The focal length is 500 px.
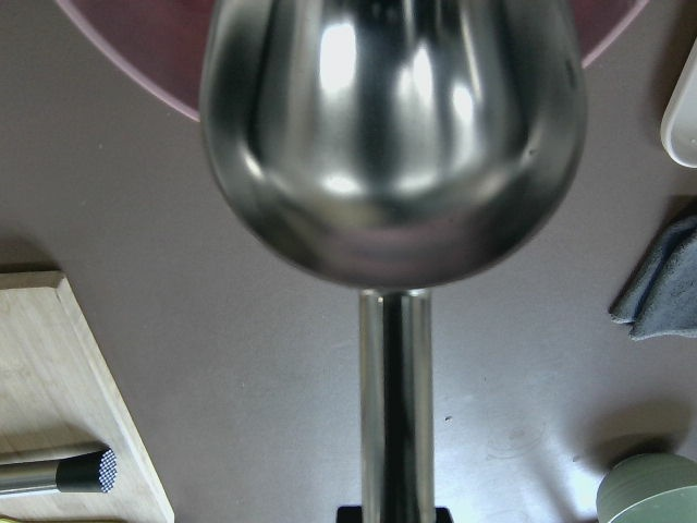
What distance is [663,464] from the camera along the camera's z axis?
1.722ft

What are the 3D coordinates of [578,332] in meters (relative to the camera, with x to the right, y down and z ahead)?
(0.187, 0.060, 0.410)

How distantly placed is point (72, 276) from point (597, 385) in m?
0.439

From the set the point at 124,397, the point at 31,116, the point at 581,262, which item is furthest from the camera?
the point at 124,397

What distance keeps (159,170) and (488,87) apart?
0.222 m

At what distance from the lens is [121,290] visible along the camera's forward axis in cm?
32.3

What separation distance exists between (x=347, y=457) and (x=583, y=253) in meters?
0.286

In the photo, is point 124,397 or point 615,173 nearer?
point 615,173

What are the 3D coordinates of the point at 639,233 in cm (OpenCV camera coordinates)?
(20.2, -1.8, 35.0)

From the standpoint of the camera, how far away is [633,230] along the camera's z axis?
0.347m

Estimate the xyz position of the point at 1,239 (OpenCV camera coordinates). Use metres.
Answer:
(-0.201, -0.012, 0.289)

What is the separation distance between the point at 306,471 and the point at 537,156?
45.6 centimetres

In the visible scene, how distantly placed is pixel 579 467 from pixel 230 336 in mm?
436

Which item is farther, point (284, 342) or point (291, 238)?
point (284, 342)

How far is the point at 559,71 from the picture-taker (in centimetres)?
10.2

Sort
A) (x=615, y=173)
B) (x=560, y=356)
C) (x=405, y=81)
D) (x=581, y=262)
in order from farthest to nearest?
1. (x=560, y=356)
2. (x=581, y=262)
3. (x=615, y=173)
4. (x=405, y=81)

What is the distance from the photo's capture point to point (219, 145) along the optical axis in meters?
0.107

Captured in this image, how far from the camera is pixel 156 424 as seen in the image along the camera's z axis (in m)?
0.415

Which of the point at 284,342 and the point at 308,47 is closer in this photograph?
the point at 308,47

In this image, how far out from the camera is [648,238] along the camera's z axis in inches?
13.93

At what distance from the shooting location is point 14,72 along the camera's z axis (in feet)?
0.771

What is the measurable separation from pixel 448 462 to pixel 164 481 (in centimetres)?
27.7

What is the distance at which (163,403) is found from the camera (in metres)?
0.399
